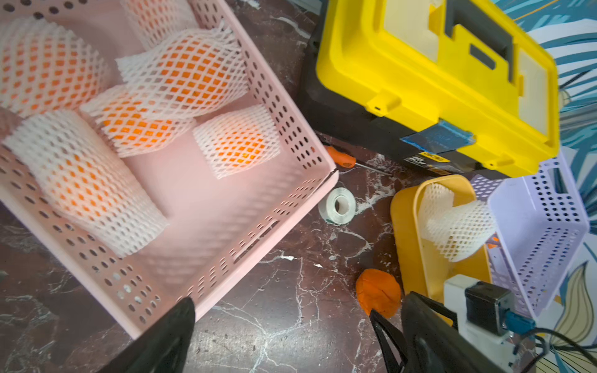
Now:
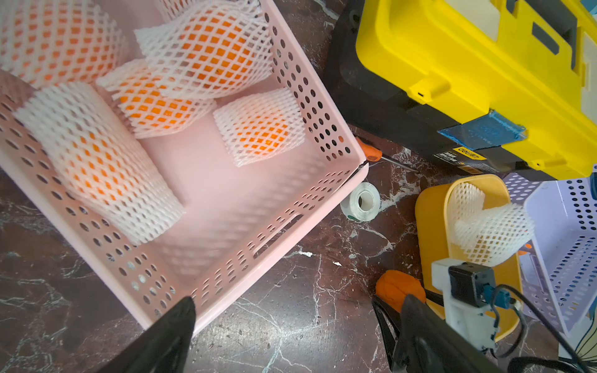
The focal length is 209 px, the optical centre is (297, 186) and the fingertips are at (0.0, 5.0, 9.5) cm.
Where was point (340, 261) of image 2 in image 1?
[321, 263]
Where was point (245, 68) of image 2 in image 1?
[221, 89]
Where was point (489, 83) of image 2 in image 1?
[436, 97]
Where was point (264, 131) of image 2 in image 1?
[241, 145]
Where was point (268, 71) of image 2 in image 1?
[244, 89]
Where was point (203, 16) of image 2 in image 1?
[179, 45]
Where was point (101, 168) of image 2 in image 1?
[86, 187]
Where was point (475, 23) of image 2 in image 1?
[416, 48]
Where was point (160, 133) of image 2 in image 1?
[142, 152]
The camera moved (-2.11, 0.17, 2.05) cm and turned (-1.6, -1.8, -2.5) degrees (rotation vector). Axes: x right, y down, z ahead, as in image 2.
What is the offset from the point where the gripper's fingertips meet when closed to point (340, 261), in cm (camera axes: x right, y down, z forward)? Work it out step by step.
Match in image 1: (321, 263)
Lens distortion: small
Corrected for the turn = (321, 263) rotated by (1.6, 1.8, 2.5) degrees = (324, 258)
Shift in x = 324 - 340 = -16 px
Pixels from centre = 324 - 297 = 27 px
Depth = (focal length * move right - pixels from centre * move ahead) / shift = (209 * (-2.11) - 27 * 2.05) / (-16) = (-440.99 - 55.35) / (-16) = -496.34 / (-16) = 31.0 cm
Right of the camera ≈ 6.3 cm
Down from the camera ≈ 10.4 cm
From the fingertips = (right, down, depth) - fingertips = (6.3, 10.4, 31.0) - (0.0, 5.0, 9.5) = (6.3, 5.4, 21.5) cm
Between the fingers? no
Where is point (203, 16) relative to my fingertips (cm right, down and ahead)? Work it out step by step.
Match in image 1: (179, 45)
Lens distortion: small
Corrected for the turn = (179, 45) rotated by (1.6, 1.8, 2.5) degrees = (192, 34)
Shift in y = 34 - 16 = 18 px
Pixels from centre = 34 - 186 = -152 px
Depth = (focal length * move down - pixels from centre * move ahead) / shift = (209 * 0.17 - (-152) * 2.05) / 18 = (35.53 - (-311.6)) / 18 = 347.13 / 18 = 19.3 cm
Right of the camera ≈ -8.8 cm
Down from the camera ≈ -14.8 cm
From the fingertips = (right, down, depth) - fingertips = (-8.8, -14.8, 19.3) - (0.0, 5.0, 9.5) = (-8.8, -19.8, 9.8) cm
Between the fingers? no
